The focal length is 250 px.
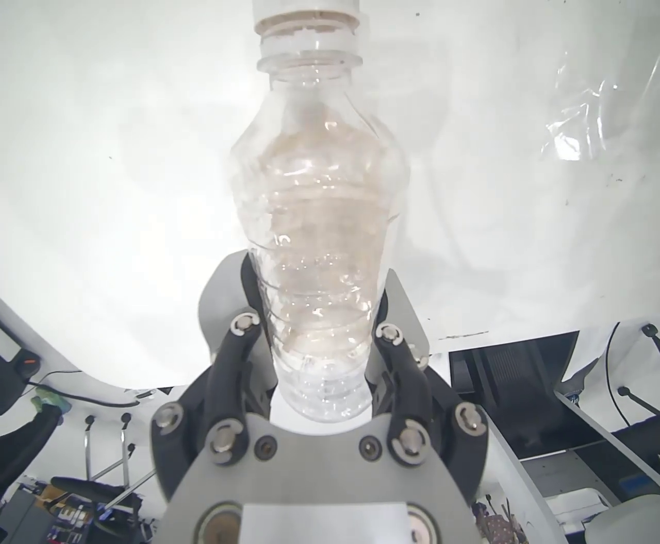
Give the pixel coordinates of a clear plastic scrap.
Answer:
(583, 119)

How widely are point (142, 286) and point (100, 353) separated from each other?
11.3cm

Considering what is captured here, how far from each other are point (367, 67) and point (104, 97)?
0.120 meters

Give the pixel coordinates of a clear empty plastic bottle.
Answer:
(316, 226)

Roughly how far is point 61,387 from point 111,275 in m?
2.021

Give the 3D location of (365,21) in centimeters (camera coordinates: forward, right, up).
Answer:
(8.9, 1.8, 9.8)

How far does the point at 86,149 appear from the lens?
119 mm

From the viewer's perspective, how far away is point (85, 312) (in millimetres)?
189

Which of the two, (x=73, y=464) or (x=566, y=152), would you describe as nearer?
(x=566, y=152)

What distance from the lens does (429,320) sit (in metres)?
0.180

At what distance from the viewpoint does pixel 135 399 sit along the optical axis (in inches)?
50.30

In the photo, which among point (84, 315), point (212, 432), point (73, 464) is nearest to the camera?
point (212, 432)

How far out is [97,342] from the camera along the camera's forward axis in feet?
0.690

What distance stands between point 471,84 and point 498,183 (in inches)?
1.96

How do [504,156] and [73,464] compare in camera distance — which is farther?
[73,464]

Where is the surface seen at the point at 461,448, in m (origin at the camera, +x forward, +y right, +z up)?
(0.062, 0.037, -0.046)

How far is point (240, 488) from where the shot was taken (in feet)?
0.167

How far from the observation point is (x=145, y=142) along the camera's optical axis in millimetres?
117

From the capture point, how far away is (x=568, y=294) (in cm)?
16.3
